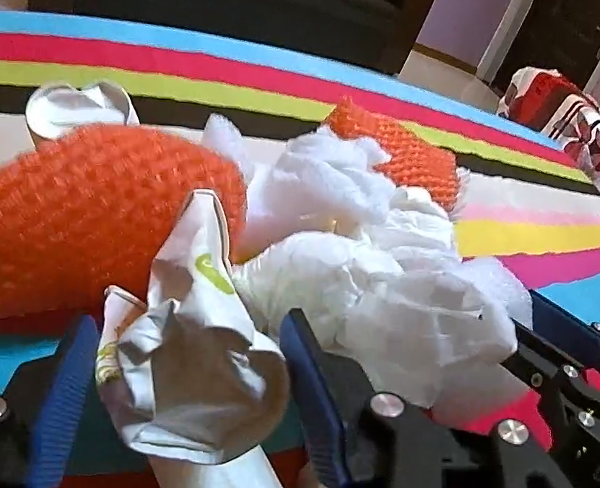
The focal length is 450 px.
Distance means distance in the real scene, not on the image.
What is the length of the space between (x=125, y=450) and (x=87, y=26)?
0.414 meters

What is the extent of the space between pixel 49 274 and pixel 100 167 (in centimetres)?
4.0

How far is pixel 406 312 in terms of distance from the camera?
16.1 cm

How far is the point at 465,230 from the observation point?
1.322ft

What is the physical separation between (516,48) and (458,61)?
1.966ft

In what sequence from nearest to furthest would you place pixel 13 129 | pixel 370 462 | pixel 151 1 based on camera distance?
pixel 370 462 → pixel 13 129 → pixel 151 1

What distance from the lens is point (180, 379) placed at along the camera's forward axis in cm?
10.4

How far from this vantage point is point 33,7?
1271 mm

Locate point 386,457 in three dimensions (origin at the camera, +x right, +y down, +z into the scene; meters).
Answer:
(0.017, 0.037, 0.072)

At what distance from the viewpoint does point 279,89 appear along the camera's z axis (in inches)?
17.35

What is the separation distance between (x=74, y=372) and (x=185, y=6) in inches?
69.82

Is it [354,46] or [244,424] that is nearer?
[244,424]

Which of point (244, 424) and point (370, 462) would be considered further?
point (244, 424)

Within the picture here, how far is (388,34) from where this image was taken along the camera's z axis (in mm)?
2014

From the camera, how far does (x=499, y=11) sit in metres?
3.146

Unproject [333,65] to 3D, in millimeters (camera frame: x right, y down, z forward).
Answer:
(54, -236, 569)

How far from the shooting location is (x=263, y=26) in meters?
1.737
